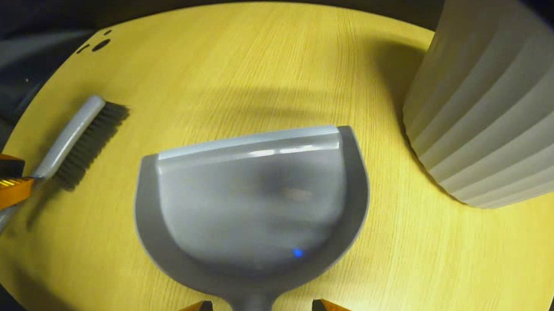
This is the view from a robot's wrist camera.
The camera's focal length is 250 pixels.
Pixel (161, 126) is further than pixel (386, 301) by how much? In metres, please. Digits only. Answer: 0.082
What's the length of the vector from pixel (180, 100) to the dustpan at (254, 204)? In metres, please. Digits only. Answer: 0.162
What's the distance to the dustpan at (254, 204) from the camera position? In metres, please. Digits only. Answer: 0.194
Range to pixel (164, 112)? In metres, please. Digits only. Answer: 0.251
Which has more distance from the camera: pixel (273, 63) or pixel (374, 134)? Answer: pixel (273, 63)
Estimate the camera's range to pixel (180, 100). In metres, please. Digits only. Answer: 0.258
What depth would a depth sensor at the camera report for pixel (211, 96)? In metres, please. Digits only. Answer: 0.261
